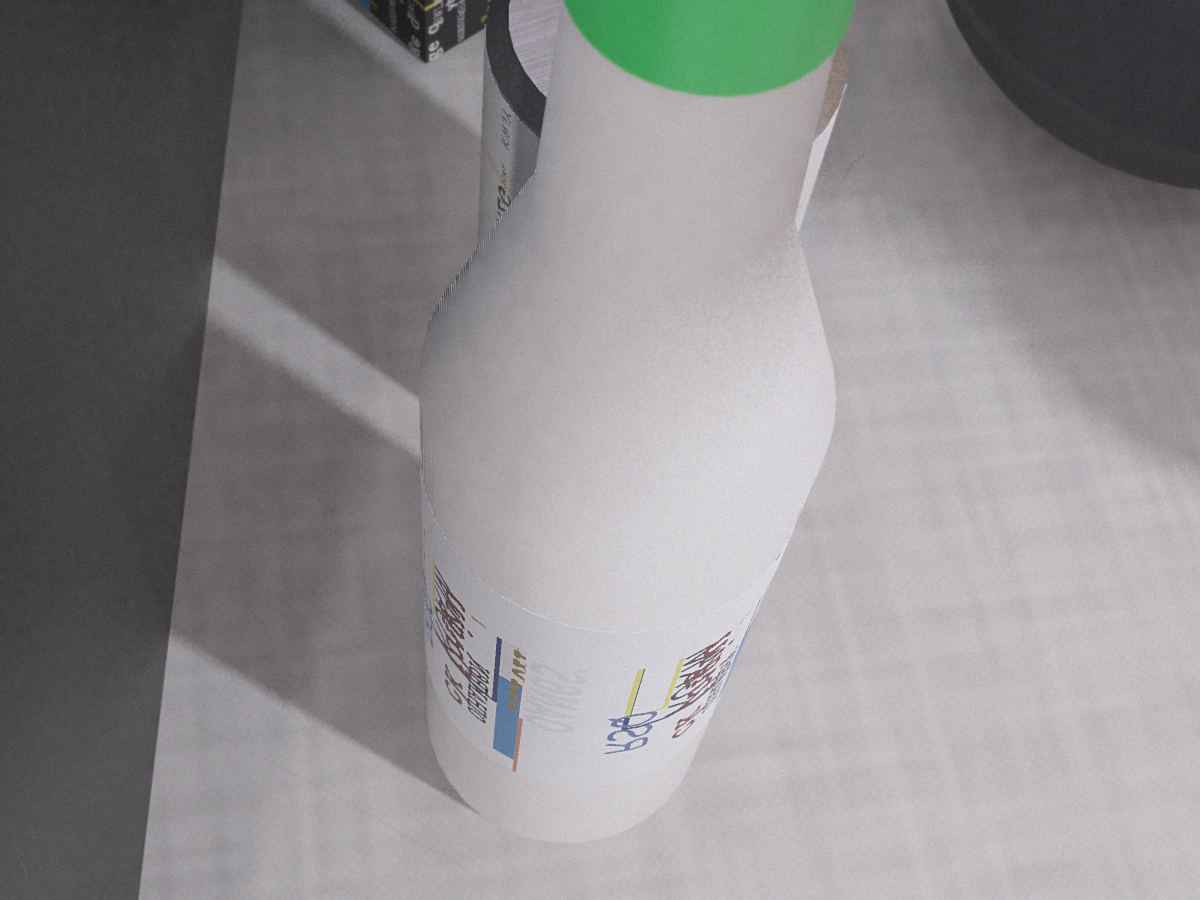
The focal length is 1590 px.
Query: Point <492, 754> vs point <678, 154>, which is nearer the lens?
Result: point <678, 154>
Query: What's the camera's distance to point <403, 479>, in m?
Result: 0.372 metres
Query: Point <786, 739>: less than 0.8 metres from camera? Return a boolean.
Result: true
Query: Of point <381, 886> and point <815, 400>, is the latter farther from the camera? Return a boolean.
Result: false
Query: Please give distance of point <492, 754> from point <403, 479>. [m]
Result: 0.093 metres
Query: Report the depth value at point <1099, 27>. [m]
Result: 0.457 metres
